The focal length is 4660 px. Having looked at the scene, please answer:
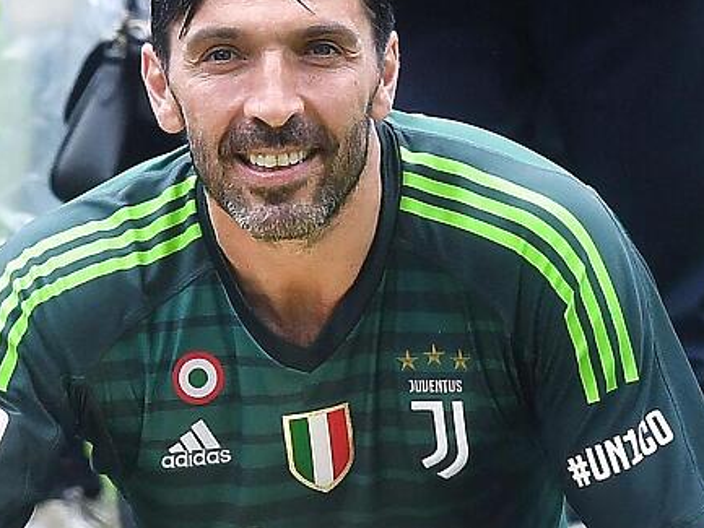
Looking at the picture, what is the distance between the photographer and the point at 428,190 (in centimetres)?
508

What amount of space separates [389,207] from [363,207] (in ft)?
0.18

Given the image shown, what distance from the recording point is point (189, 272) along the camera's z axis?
5073mm

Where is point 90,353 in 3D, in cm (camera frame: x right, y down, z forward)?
(-28, 10, 504)

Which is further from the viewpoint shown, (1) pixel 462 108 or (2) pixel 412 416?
(1) pixel 462 108

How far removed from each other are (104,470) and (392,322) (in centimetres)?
44

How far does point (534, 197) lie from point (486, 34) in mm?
1177

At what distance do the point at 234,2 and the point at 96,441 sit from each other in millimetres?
576

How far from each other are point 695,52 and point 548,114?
28cm

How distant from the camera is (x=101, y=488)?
846 centimetres

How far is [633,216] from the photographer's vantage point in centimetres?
620

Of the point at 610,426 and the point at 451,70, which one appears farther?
the point at 451,70

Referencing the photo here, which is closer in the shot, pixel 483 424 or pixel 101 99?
pixel 483 424

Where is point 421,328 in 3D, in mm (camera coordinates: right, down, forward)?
(75, 70, 5031)

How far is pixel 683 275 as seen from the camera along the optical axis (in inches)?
246

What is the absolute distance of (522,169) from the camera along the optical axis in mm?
5046

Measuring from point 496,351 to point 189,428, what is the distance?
35cm

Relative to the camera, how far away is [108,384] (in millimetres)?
5065

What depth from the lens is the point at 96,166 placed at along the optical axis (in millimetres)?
6559

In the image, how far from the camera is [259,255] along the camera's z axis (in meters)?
5.04

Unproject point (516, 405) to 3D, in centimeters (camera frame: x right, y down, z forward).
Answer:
(18, 15, 504)
